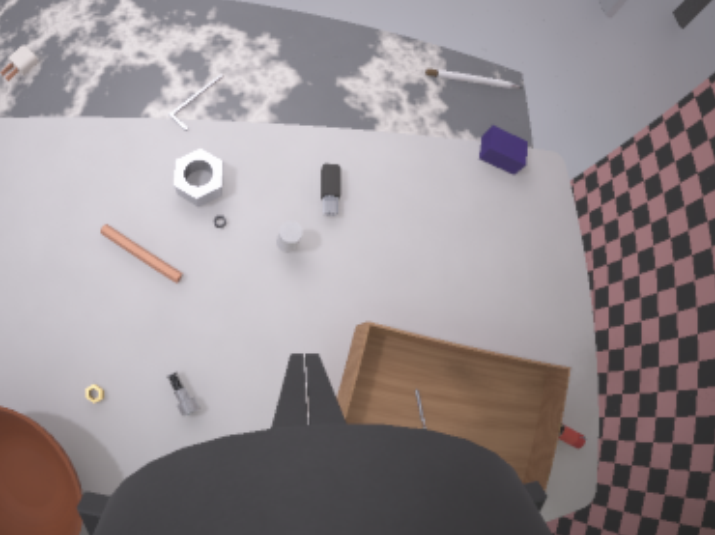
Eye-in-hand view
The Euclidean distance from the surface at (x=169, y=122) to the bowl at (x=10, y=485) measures 35 cm.
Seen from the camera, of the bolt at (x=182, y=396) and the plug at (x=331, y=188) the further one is the plug.
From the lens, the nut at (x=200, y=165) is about 33 cm away.
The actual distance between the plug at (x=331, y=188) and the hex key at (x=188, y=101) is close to 16 cm.
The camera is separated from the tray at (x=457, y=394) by 35 cm.
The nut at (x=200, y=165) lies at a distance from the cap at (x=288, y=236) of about 10 cm.
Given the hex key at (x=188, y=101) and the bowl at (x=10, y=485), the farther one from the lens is the hex key.
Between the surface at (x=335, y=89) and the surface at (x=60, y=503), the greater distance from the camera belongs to the surface at (x=335, y=89).
